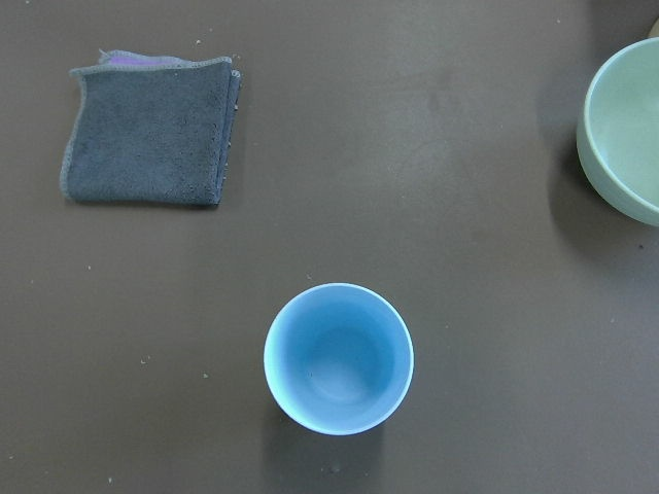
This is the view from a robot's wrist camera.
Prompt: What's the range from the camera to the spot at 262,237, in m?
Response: 0.354 m

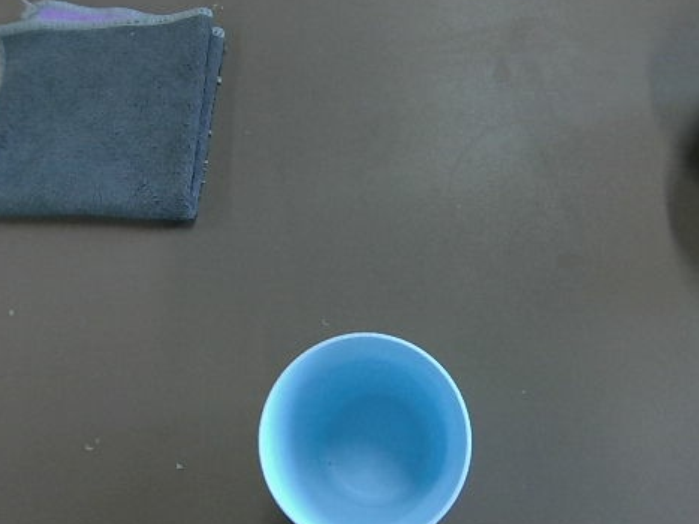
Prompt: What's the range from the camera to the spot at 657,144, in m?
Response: 0.359 m

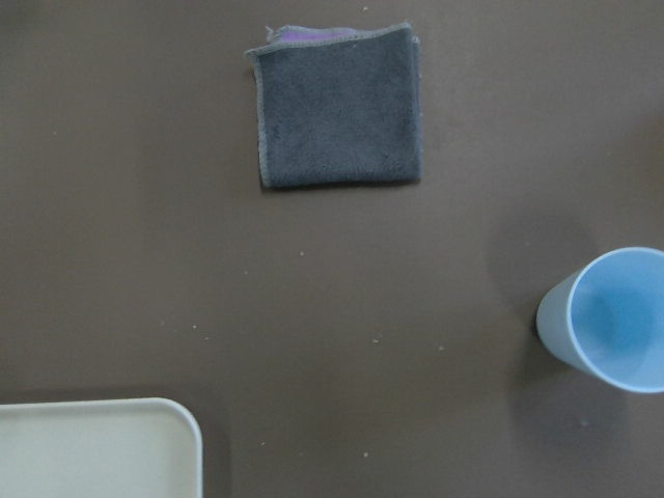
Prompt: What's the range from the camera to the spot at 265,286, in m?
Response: 0.359 m

